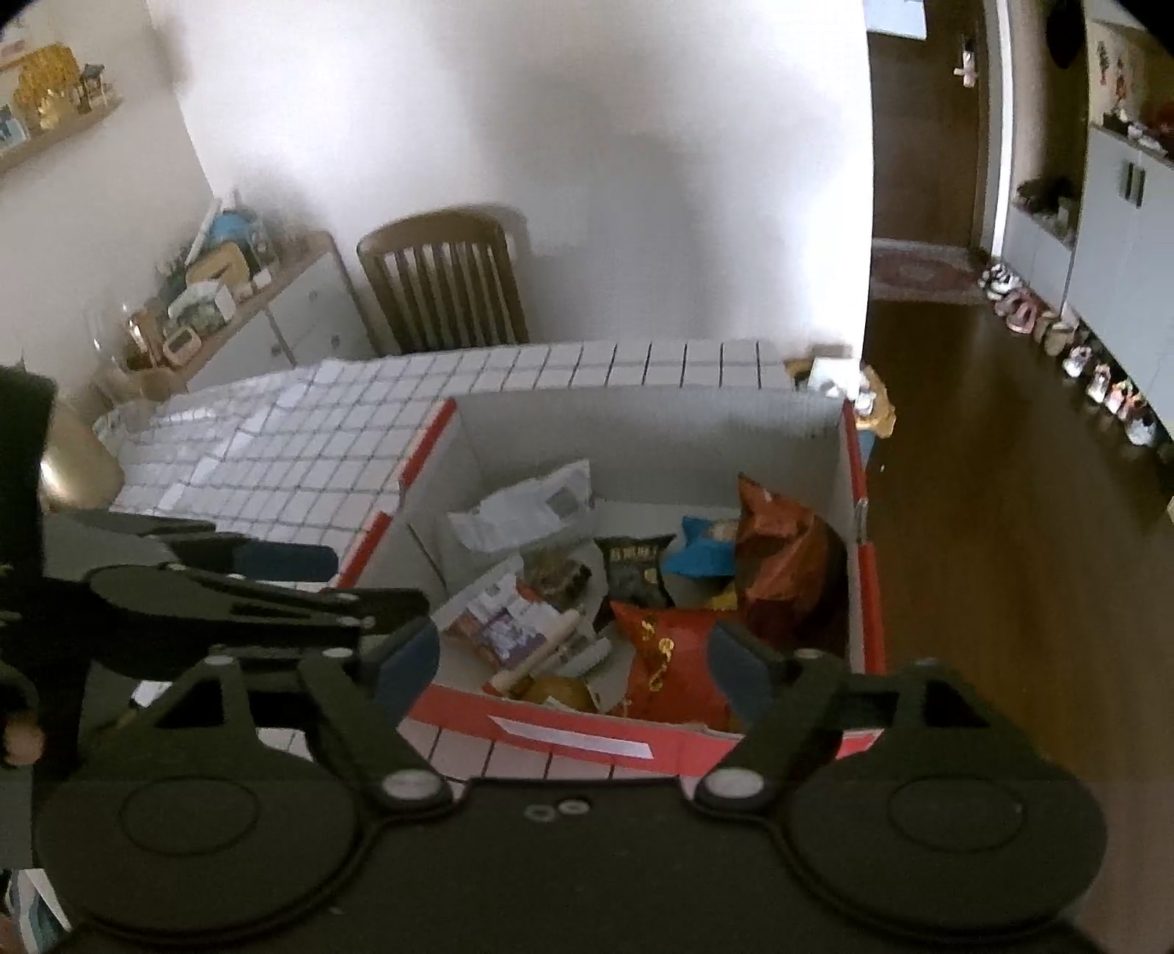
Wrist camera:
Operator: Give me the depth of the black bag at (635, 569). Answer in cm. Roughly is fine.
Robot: About 35 cm from the camera.
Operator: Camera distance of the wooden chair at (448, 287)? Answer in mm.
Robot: 1247 mm or so.
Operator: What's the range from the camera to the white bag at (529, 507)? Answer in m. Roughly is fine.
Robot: 0.40 m, roughly.
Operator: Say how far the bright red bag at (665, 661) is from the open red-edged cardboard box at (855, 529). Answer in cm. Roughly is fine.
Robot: roughly 12 cm
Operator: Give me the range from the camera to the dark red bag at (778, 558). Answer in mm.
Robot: 255 mm or so.
